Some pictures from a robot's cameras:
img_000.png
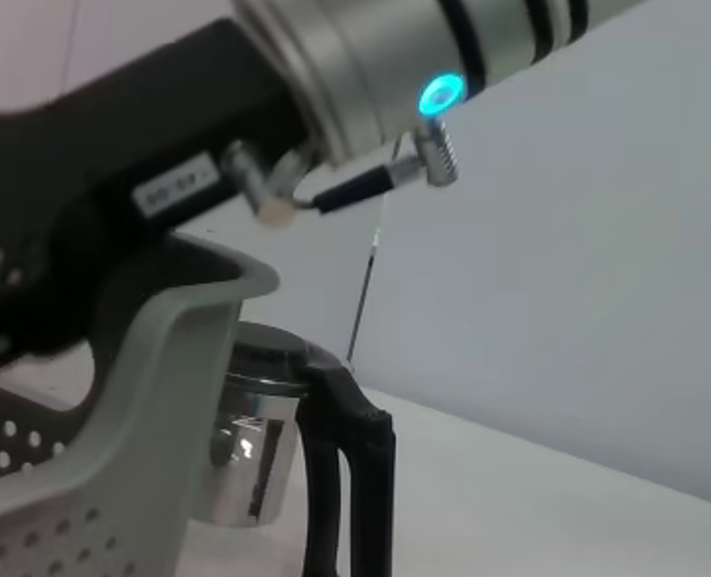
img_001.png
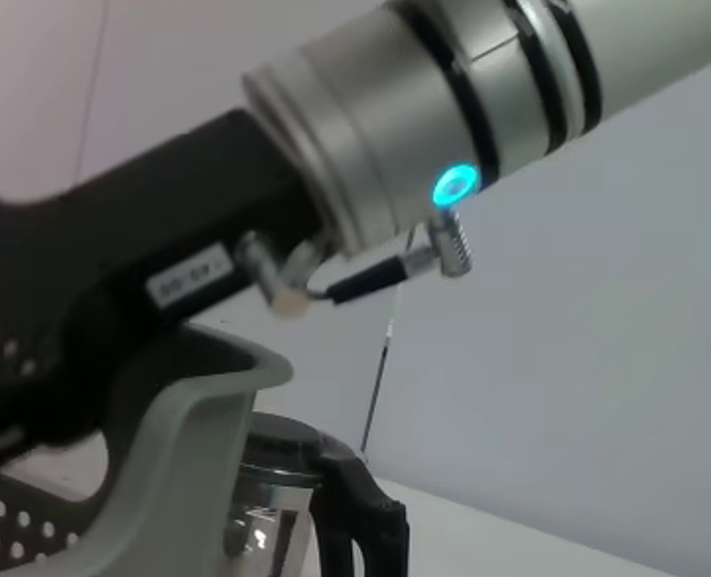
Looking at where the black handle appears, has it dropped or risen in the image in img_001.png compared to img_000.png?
dropped
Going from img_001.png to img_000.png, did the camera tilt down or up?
down
